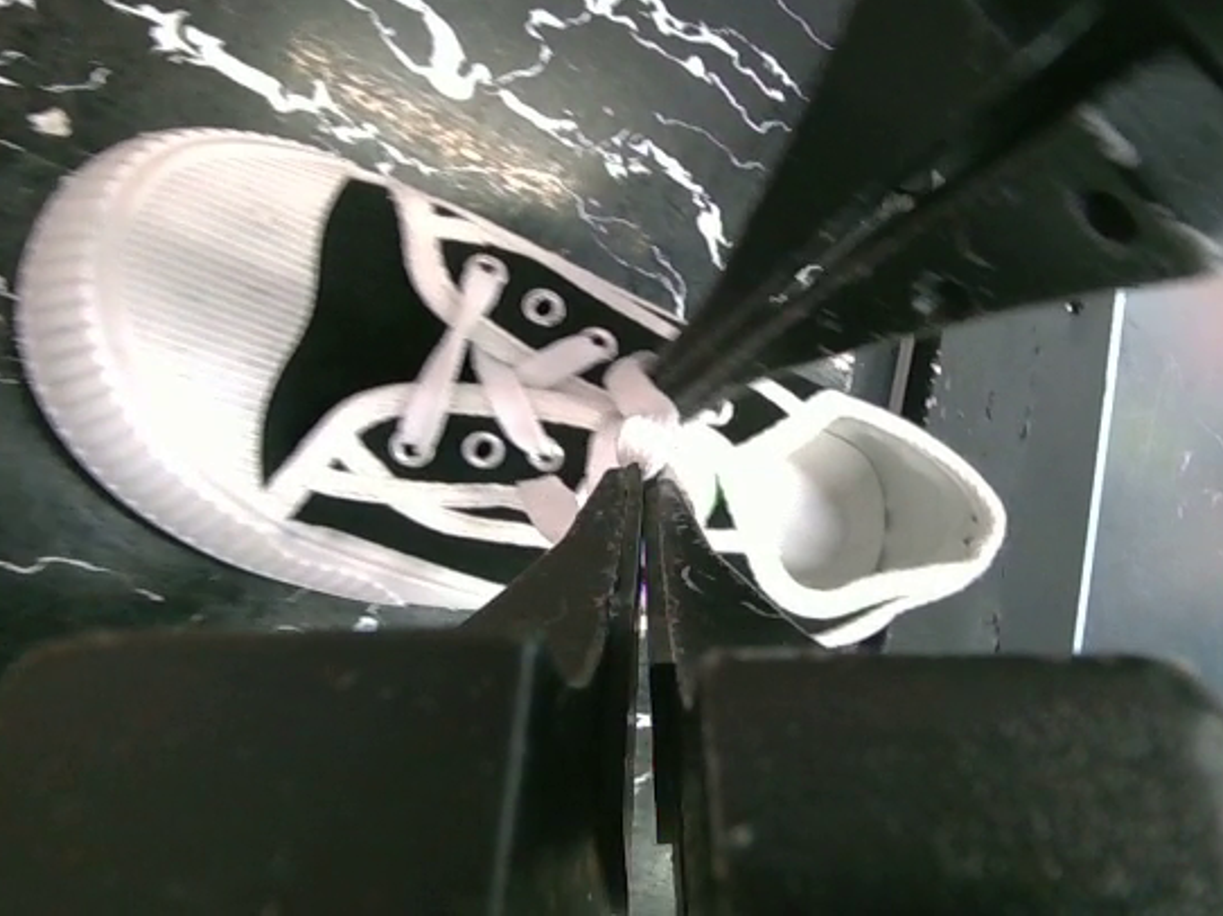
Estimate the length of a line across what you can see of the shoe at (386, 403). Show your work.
Real size: about 20.9 cm
Edges: (25, 251), (877, 611)
Size in the image = sqrt((877 - 25)^2 + (611 - 251)^2) = 925 px
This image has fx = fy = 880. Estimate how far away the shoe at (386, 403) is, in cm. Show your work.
Depth = focal length * real size / size in the image = 880 * 20.9 / 925 = 19.9 cm
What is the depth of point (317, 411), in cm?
18.5
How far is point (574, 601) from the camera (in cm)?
9.0
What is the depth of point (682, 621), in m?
0.084
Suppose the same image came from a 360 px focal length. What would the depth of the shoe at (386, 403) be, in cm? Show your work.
Depth = focal length * real size / size in the image = 360 * 20.9 / 925 = 8.1 cm
